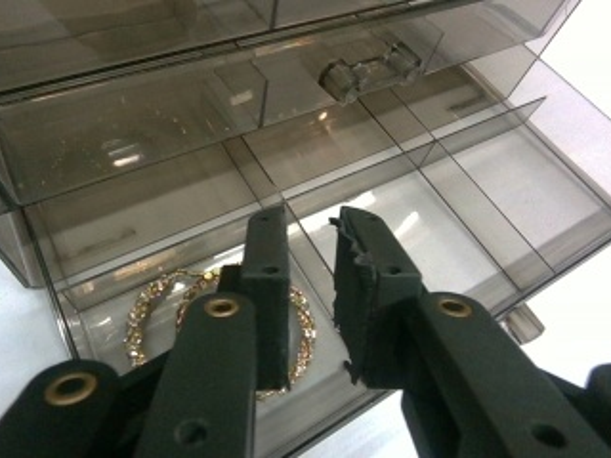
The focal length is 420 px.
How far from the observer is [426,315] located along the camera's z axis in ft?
0.23

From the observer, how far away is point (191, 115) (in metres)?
0.11

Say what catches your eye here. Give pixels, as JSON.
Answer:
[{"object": "small clear knob", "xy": [524, 321]}, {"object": "gold chain bracelet", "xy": [155, 306]}]

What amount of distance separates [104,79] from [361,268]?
68mm

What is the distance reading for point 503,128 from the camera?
0.21 metres

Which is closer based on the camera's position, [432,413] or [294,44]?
[432,413]

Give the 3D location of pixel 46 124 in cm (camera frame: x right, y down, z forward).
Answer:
(-5.7, -2.3, 8.7)

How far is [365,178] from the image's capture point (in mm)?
179

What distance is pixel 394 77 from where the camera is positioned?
0.14 metres

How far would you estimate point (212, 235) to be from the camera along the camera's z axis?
0.491ft

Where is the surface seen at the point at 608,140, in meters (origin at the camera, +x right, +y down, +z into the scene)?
(0.131, -0.039, 0.189)

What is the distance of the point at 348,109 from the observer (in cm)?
19.8

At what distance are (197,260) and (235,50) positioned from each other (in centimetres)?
7.3

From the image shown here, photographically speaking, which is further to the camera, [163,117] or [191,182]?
[191,182]

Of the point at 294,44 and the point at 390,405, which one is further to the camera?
the point at 390,405

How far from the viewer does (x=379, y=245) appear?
85 mm

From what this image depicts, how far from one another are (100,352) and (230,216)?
0.06m
